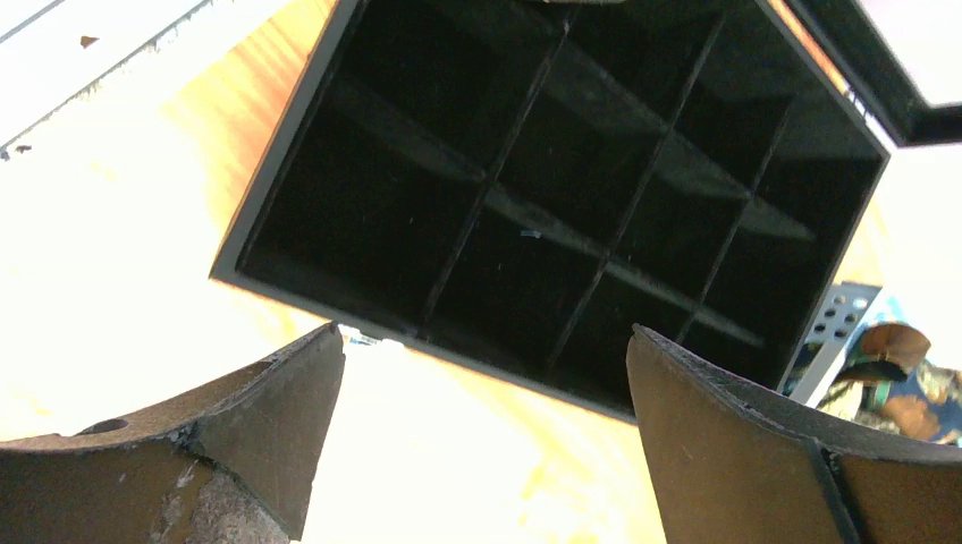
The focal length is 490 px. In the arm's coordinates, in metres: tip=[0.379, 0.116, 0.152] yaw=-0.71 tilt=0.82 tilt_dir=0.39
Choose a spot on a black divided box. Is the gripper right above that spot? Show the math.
Black divided box: pixel (556, 172)
Going straight down, the gripper lands at: (399, 280)
Offset right in the picture ≈ 0.103 m
Offset up in the picture ≈ 0.053 m
Picture right, in the arm's axes = (cos(yaw), sin(yaw)) = (cos(-0.71), sin(-0.71)) = (0.758, -0.652)
Picture up, in the arm's axes = (-sin(yaw), cos(yaw)) = (0.652, 0.758)
Move = offset right × picture right + offset up × picture up = 0.103 × (0.758, -0.652) + 0.053 × (0.652, 0.758) = (0.113, -0.027) m
Goal = tip + move = (0.379, 0.116) + (0.113, -0.027) = (0.492, 0.089) m
Distance to move = √(0.113² + (-0.027)²) = 0.116 m
Lined up (within 0.02 m)? 0.116 ≥ 0.02, so no
